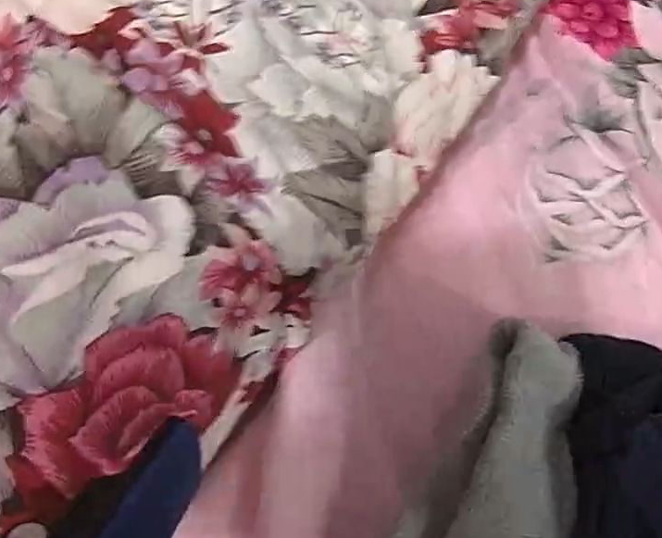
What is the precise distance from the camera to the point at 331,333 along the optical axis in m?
0.20

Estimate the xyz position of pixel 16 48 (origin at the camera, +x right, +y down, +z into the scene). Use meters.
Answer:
(-0.081, -0.054, 0.120)

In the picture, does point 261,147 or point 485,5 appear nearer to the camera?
point 261,147

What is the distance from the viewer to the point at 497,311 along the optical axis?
20.3 cm

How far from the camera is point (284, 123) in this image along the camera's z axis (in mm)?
143

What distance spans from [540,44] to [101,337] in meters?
0.25

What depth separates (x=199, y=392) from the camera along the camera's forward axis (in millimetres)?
144

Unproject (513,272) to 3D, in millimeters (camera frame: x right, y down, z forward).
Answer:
(69, 1, 209)

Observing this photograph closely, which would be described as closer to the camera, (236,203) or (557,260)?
(236,203)

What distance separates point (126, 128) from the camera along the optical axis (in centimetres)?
12.4

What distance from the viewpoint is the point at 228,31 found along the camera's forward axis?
13.6 cm

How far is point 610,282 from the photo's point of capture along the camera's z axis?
20.3 centimetres

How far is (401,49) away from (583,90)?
12.6 cm

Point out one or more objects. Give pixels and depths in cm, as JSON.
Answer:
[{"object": "big rolled floral quilt", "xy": [89, 93], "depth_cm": 12.2}]

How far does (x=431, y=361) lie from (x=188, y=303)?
0.317ft

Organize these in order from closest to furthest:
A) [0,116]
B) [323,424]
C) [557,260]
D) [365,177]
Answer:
[0,116] → [365,177] → [323,424] → [557,260]

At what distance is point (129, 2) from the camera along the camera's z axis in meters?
0.13

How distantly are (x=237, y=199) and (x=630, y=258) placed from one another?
158 mm
